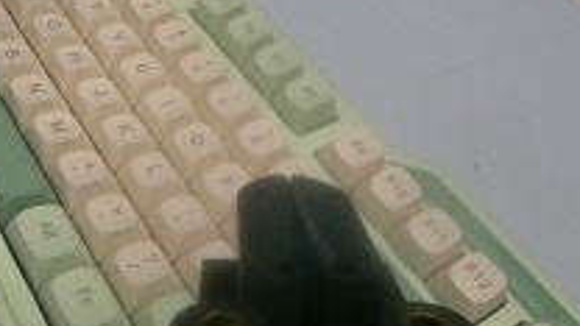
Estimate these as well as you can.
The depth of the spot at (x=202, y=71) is 8.5 in.
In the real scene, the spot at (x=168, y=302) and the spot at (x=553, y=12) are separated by 13.3 in, point to point.
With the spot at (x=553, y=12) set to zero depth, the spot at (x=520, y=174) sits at -4.6 in.
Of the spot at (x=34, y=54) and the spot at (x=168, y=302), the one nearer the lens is the spot at (x=168, y=302).
